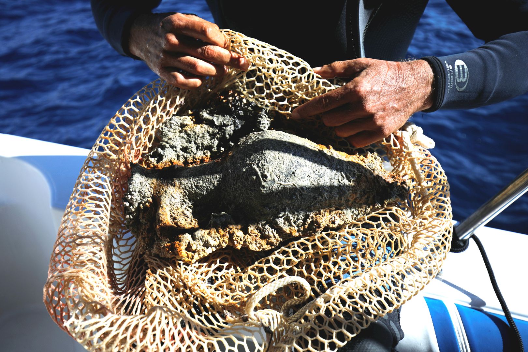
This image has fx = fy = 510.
[request] Please compute the straight-line distance between the corroded metal object at (255, 197) and the point at (395, 81). No need to be exact.
[reply] Approximately 9 in.
[request] Distance of the corroded metal object at (255, 197) from the lens? No need to be exact.
[reply] The corroded metal object at (255, 197) sits about 24 in away.
[request] Now find how far the point at (352, 175) is from the point at (124, 219). No need to be exact.
[reply] 12 in or so.
